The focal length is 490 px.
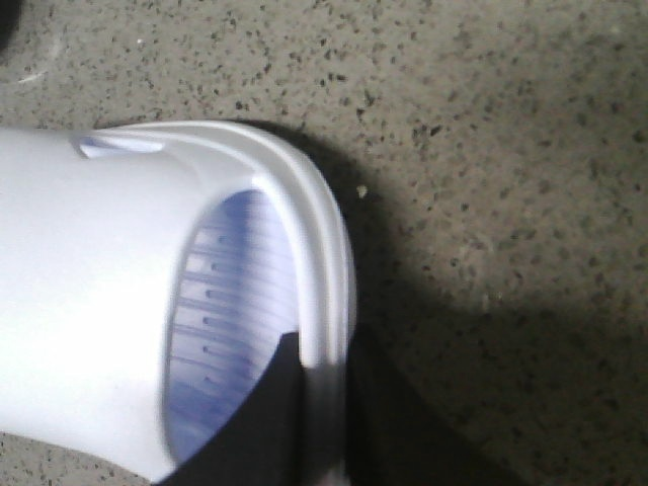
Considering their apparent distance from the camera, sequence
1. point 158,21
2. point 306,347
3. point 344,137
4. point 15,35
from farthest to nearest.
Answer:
point 15,35 > point 158,21 > point 344,137 > point 306,347

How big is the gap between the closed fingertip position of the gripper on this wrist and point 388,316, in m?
0.027

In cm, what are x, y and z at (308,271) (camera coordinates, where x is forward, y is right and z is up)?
(10.2, -0.4, -0.8)

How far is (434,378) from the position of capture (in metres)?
0.130

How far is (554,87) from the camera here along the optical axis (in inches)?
4.69

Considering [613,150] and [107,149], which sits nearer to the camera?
[613,150]

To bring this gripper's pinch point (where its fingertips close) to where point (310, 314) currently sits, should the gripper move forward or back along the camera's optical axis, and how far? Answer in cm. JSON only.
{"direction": "back", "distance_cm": 1.8}

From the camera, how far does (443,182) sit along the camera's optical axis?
0.131 m

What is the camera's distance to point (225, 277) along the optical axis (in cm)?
13.6

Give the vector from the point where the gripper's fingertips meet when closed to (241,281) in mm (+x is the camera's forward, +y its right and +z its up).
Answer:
(18, -24, 18)

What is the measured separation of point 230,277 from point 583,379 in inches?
3.55

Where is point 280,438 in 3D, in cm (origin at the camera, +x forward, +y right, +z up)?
(7.2, -0.7, -3.0)

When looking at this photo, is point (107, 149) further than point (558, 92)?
Yes

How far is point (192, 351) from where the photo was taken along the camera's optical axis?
0.450 ft

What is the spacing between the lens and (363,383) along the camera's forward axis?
0.288 feet

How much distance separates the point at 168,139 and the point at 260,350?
6.7 cm

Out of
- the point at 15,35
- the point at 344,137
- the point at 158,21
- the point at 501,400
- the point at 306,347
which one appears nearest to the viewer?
the point at 306,347

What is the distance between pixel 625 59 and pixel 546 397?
0.260 ft

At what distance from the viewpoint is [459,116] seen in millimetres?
130

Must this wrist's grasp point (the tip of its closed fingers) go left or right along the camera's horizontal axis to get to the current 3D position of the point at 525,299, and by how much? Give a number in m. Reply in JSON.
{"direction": "right", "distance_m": 0.047}

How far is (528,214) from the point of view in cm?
12.1

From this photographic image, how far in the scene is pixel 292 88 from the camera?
0.156 metres

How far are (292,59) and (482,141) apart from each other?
0.067 m

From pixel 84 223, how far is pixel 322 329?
0.245ft

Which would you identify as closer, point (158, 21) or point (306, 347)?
point (306, 347)

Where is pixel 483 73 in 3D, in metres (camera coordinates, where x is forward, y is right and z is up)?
(0.127, 0.040, 0.041)

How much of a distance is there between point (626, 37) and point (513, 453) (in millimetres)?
100
